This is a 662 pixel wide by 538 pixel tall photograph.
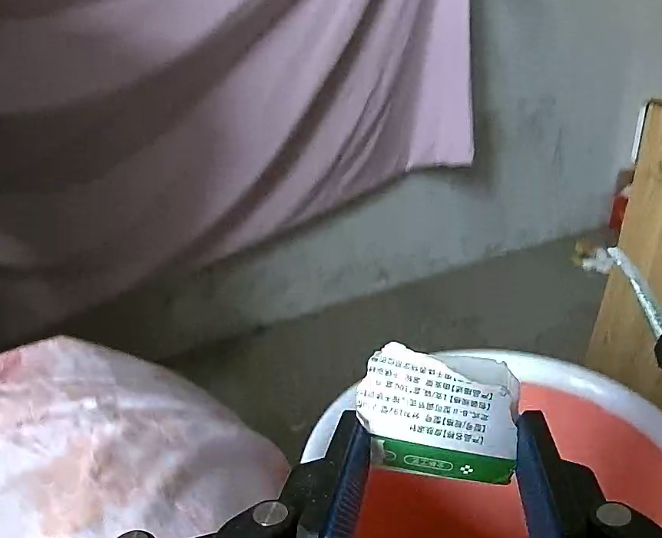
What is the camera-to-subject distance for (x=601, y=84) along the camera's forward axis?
166.9 centimetres

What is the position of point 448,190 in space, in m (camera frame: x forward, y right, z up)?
(1.455, 0.368, 0.251)

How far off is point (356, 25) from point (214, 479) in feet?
3.422

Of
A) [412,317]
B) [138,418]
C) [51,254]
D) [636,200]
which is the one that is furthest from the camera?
[412,317]

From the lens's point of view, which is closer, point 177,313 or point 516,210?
point 177,313

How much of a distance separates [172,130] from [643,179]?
95.6cm

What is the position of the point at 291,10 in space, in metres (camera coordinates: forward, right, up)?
(0.961, -0.117, 0.583)

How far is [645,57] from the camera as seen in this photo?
5.818 ft

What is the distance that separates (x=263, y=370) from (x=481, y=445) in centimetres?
108.2

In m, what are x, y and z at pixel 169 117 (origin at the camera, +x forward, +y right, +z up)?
(0.914, -0.348, 0.313)

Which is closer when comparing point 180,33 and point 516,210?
point 180,33

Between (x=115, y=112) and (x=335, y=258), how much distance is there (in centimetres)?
72.7

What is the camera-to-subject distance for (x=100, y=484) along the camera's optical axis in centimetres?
20.3

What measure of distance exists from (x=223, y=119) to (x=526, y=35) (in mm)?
1054

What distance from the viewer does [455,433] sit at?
0.107m

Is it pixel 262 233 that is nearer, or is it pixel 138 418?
pixel 138 418

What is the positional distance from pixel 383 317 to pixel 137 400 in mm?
1119

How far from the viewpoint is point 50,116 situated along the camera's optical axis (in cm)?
77.0

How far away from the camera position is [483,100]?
138.4cm

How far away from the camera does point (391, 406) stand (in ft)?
0.367

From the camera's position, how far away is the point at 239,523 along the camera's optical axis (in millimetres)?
74

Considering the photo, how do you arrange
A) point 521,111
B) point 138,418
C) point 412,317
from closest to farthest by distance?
1. point 138,418
2. point 412,317
3. point 521,111

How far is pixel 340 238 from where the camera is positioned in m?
1.319
